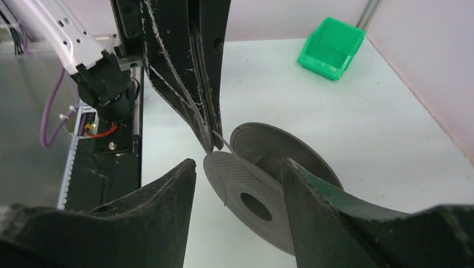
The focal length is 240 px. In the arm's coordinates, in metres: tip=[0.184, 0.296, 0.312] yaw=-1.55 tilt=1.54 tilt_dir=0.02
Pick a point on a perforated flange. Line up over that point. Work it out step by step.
Perforated flange: pixel (249, 191)
Spot straight below the gripper: (221, 257)
Gap right in the picture ≈ 0.027 m
Gap up in the picture ≈ 0.045 m
Picture right, in the arm's axes = (cos(yaw), sin(yaw)) = (cos(-1.55), sin(-1.55)) = (0.021, -1.000)
Picture up, in the arm's axes = (-sin(yaw), cos(yaw)) = (1.000, 0.021)
Move = gap right * picture right + gap up * picture up = 0.027 * (0.021, -1.000) + 0.045 * (1.000, 0.021) = (0.046, -0.026) m
Target = tip + move = (0.184, 0.296) + (0.046, -0.026) = (0.230, 0.270) m
Distance to move = sqrt(0.046^2 + (-0.026)^2) = 0.053 m
Lined up already (within 0.02 m)? 0.053 >= 0.02, so no
